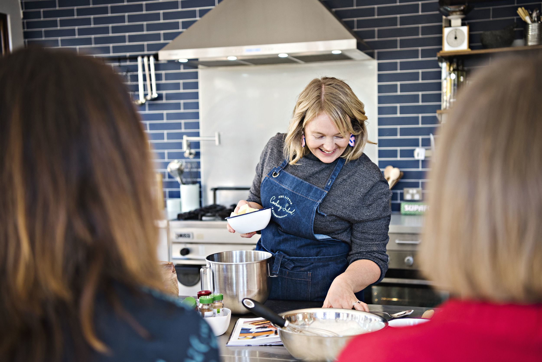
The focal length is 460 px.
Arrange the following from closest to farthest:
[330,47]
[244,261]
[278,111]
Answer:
[244,261] < [330,47] < [278,111]

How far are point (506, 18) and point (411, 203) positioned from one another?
1.42 meters

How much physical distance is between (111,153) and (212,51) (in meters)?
2.59

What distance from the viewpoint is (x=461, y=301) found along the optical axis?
61 cm

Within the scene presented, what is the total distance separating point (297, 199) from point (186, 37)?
176cm

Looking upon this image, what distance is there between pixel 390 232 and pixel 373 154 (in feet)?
2.56

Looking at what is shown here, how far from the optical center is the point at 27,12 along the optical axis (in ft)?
13.1

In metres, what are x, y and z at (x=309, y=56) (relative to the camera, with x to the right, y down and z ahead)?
(0.27, -0.87, 3.22)

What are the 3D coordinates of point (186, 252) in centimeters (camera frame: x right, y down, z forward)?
(-59, 50, 319)

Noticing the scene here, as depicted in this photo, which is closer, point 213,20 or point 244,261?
point 244,261

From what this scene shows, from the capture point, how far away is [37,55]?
23.3 inches

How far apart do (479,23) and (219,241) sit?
7.73ft

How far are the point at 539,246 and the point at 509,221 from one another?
43 mm

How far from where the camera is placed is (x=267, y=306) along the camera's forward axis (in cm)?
159

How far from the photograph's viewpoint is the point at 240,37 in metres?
3.03

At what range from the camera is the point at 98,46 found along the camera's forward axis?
12.8 feet

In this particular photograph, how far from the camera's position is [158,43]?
3.78m

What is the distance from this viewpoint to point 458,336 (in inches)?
22.6

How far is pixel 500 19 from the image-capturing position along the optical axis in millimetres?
3166

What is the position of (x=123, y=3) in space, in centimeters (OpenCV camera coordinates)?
(-123, -147, 381)

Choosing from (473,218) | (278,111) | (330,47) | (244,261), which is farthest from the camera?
(278,111)

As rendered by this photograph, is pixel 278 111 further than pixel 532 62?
Yes

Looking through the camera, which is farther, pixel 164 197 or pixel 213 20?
pixel 164 197
